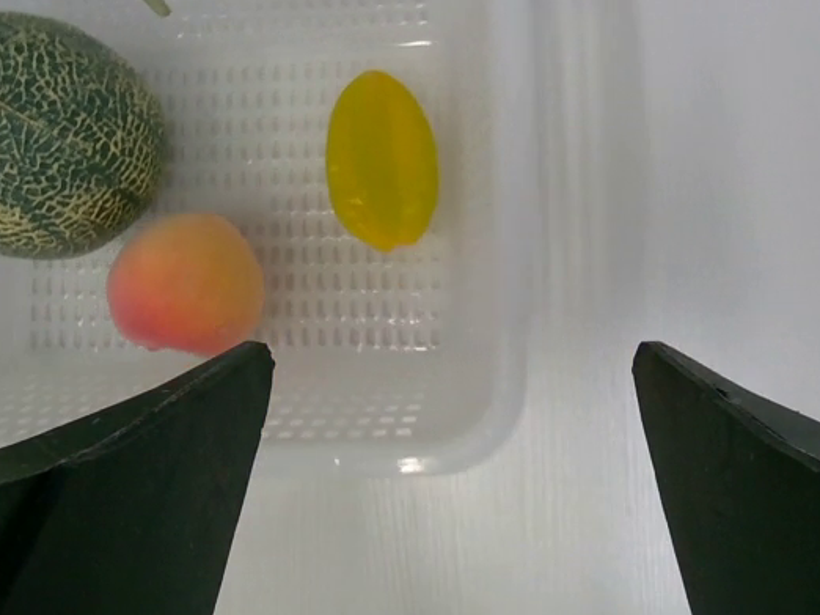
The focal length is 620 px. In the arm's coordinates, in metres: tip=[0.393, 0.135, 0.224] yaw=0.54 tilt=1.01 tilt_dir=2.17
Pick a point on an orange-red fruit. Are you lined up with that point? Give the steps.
Orange-red fruit: at (186, 283)
Spot straight below the gripper: (480, 353)
Offset right in the image ≈ -0.141 m
Offset up in the image ≈ 0.032 m
Image right, in the arm's axes = (cos(yaw), sin(yaw)) = (cos(0.54), sin(0.54)) = (0.858, 0.514)
Image up, in the arm's axes = (-sin(yaw), cos(yaw)) = (-0.514, 0.858)
Move = offset right · image right + offset up · image up = -0.141 · (0.858, 0.514) + 0.032 · (-0.514, 0.858) = (-0.137, -0.045) m
Target = tip + move = (0.393, 0.135) + (-0.137, -0.045) = (0.256, 0.090) m
Length of the move = √((-0.137)² + (-0.045)²) = 0.144 m
Lined up (within 0.02 m)? 0.144 ≥ 0.02, so no
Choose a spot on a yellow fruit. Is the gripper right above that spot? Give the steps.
Yellow fruit: at (380, 142)
Spot straight below the gripper: (480, 353)
Offset right in the image ≈ -0.052 m
Offset up in the image ≈ 0.106 m
Image right, in the arm's axes = (cos(yaw), sin(yaw)) = (cos(0.54), sin(0.54)) = (0.858, 0.514)
Image up, in the arm's axes = (-sin(yaw), cos(yaw)) = (-0.514, 0.858)
Move = offset right · image right + offset up · image up = -0.052 · (0.858, 0.514) + 0.106 · (-0.514, 0.858) = (-0.099, 0.064) m
Target = tip + move = (0.393, 0.135) + (-0.099, 0.064) = (0.294, 0.199) m
Length of the move = √((-0.099)² + 0.064²) = 0.118 m
Lined up (within 0.02 m)? 0.118 ≥ 0.02, so no
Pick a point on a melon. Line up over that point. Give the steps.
Melon: at (63, 121)
Spot straight below the gripper: (480, 353)
Offset right in the image ≈ -0.184 m
Offset up in the image ≈ 0.101 m
Image right, in the arm's axes = (cos(yaw), sin(yaw)) = (cos(0.54), sin(0.54)) = (0.858, 0.514)
Image up, in the arm's axes = (-sin(yaw), cos(yaw)) = (-0.514, 0.858)
Move = offset right · image right + offset up · image up = -0.184 · (0.858, 0.514) + 0.101 · (-0.514, 0.858) = (-0.210, -0.008) m
Target = tip + move = (0.393, 0.135) + (-0.210, -0.008) = (0.183, 0.127) m
Length of the move = √((-0.210)² + (-0.008)²) = 0.210 m
Lined up before the move (within 0.02 m)? 0.210 ≥ 0.02, so no
